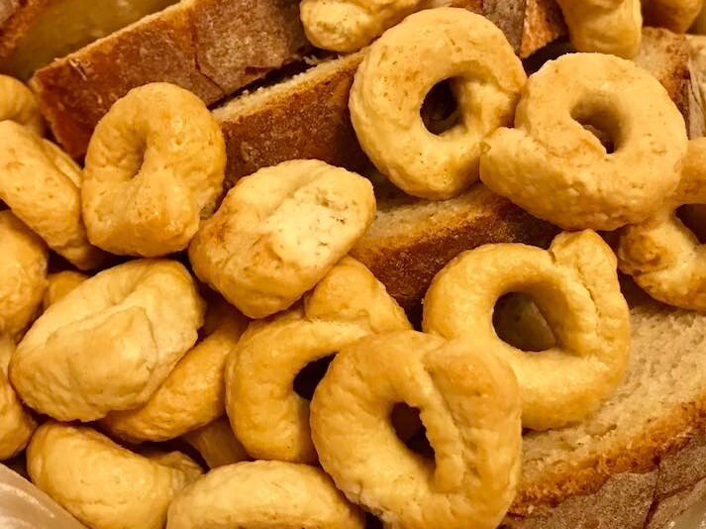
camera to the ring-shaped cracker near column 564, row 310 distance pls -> 25.9 centimeters.
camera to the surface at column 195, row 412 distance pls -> 26.2 centimeters.
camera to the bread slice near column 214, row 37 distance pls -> 28.6 centimeters.
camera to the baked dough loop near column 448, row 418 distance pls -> 23.6 centimeters.
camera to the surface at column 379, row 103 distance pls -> 26.2 centimeters.
